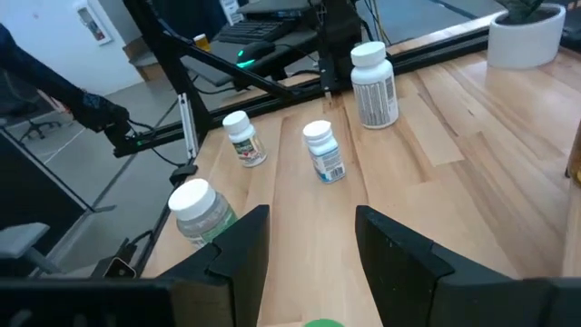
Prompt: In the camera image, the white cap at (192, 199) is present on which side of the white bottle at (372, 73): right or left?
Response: Left.

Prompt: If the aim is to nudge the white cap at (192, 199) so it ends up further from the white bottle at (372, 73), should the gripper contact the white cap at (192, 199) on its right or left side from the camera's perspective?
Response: Right.

